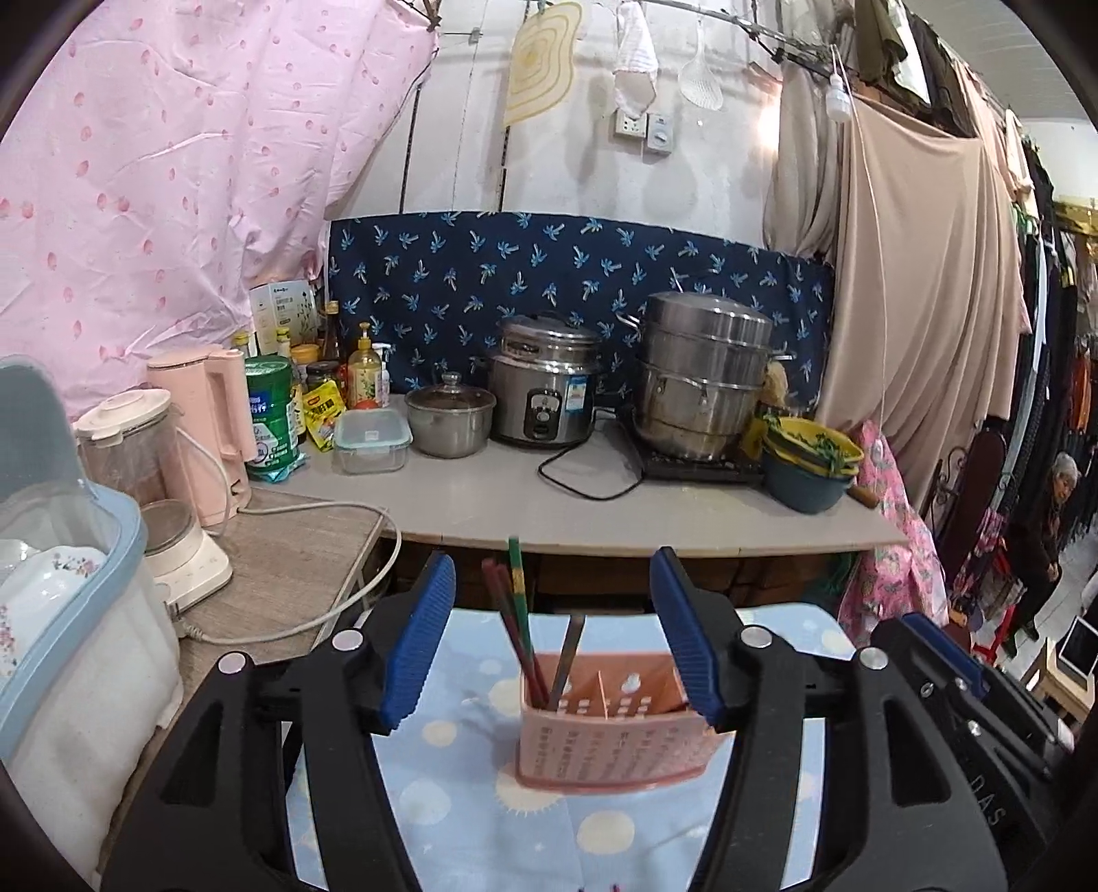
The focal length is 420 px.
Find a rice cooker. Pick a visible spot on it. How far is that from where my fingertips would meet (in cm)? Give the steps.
Where the fingertips would meet: at (549, 554), depth ≈ 13.1 cm
Rice cooker: at (543, 370), depth ≈ 83.4 cm
Forward = object depth − fingertip depth = 83.4 − 13.1 = 70.3 cm
Right of the fingertips ≈ -1.4 cm
Down from the fingertips ≈ -18.4 cm
Total distance = √(forward² + right² + down²) = √(70.3² + (-1.4)² + (-18.4)²) = 72.7 cm
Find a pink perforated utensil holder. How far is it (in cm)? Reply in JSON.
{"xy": [611, 735], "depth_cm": 24.9}
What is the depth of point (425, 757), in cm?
30.8
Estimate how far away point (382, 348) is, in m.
1.042
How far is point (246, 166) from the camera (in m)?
0.539
